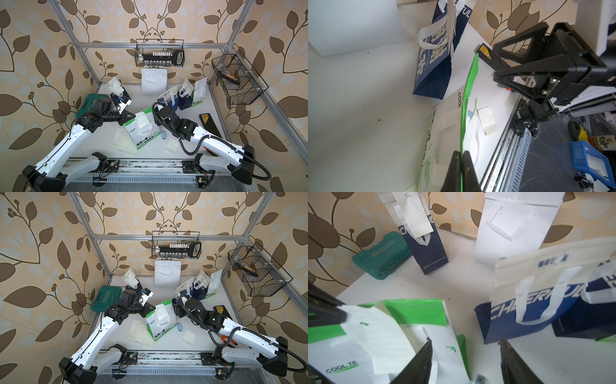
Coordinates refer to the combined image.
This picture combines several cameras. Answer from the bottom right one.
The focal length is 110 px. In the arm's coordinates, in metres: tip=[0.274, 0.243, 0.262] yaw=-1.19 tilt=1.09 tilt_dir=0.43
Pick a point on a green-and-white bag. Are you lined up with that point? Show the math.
Green-and-white bag: at (414, 311)
Going straight down, the gripper lands at: (472, 362)
Gap right in the image: about -0.061 m
Gap up in the image: about 0.036 m
Image right, in the arm's axes = (cos(yaw), sin(yaw)) = (cos(-1.19), sin(-1.19)) = (0.372, -0.928)
Image up, in the arm's axes = (-sin(yaw), cos(yaw)) = (0.928, 0.372)
Move = gap right * image right + gap up * image up = -0.061 * (0.372, -0.928) + 0.036 * (0.928, 0.372) = (0.011, 0.070) m
Goal = tip + move = (0.274, 0.243) + (0.011, 0.070) = (0.285, 0.313) m
Length of the move = sqrt(0.011^2 + 0.070^2) = 0.071 m
Lined up (within 0.02 m)? 0.071 >= 0.02, so no
